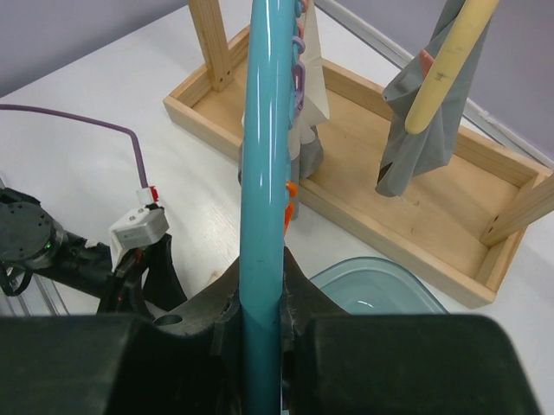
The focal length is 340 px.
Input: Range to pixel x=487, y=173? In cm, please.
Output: I'd say 54.9 centimeters.
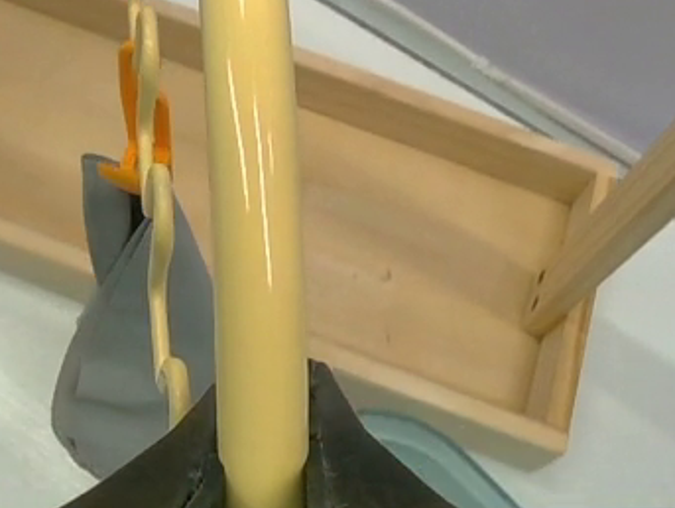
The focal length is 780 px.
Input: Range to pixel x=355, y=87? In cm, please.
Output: I'd say 59.4 centimeters.
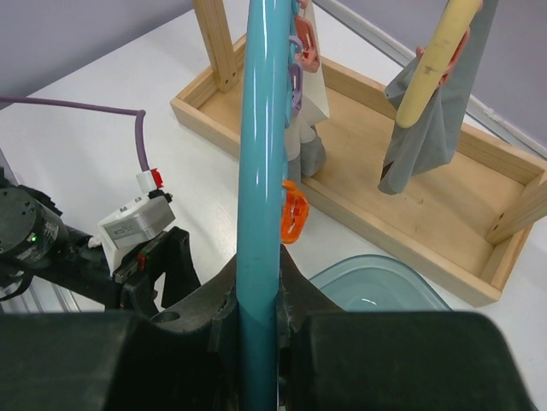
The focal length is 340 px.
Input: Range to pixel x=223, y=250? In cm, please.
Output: I'd say 50.9 centimeters.
